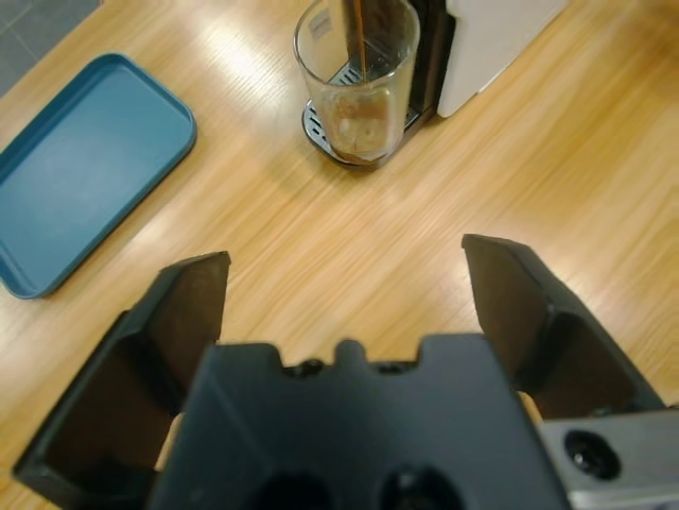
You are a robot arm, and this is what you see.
What's the camera's distance to pixel (571, 177)? Reply in plain English.

Looks like 25.7 cm.

What's the camera's distance to pixel (253, 339)? Reply in plain English.

Looks like 26.1 cm.

What's the camera's distance to pixel (594, 408)? Reply in plain English.

Looks like 6.7 cm.

What's the camera's distance to pixel (118, 366)? Reply in plain English.

Looks like 6.9 cm.

What's the camera's distance to pixel (382, 181)? Reply in plain English.

Looks like 27.5 cm.

What's the camera's distance to pixel (537, 284)? Reply in plain English.

Looks like 8.1 cm.

Pixel (118, 366) and pixel (180, 111): distance? Reply in plain English.

Close to 32.1 cm.

